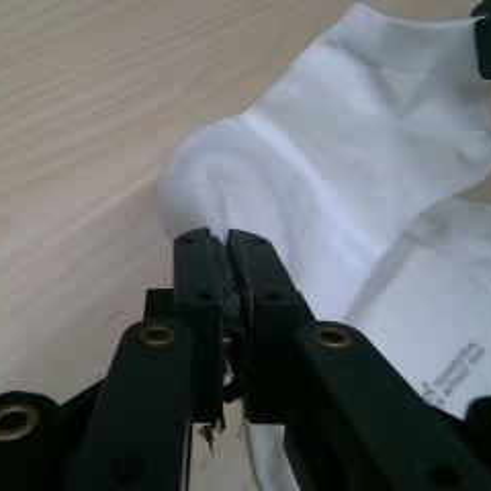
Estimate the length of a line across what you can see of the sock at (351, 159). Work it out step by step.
Real span: about 7.6 cm
Endpoints: (277, 85), (412, 219)
Span in the image = sqrt((412 - 277)^2 + (219 - 85)^2) = 190 px
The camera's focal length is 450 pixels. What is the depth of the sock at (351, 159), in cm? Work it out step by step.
Depth = focal length * real span / span in the image = 450 * 7.6 / 190 = 18.0 cm
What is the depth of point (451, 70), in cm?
16.5
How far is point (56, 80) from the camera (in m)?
0.229
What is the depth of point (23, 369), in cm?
15.4
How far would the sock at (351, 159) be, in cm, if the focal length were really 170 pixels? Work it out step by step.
Depth = focal length * real span / span in the image = 170 * 7.6 / 190 = 6.8 cm
